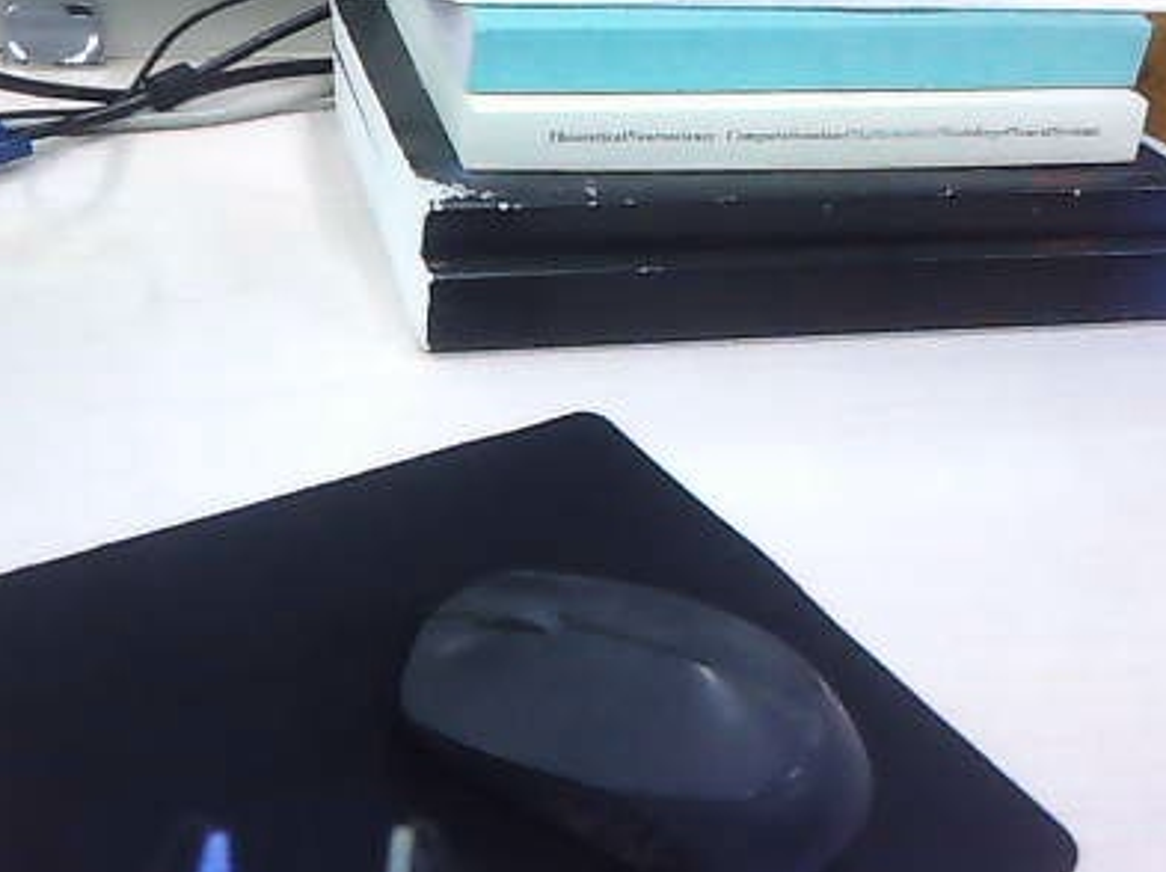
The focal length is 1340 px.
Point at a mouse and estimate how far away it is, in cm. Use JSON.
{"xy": [648, 719], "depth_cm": 26.2}
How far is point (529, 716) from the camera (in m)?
0.269
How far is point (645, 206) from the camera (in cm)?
44.0
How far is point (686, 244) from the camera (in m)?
0.449
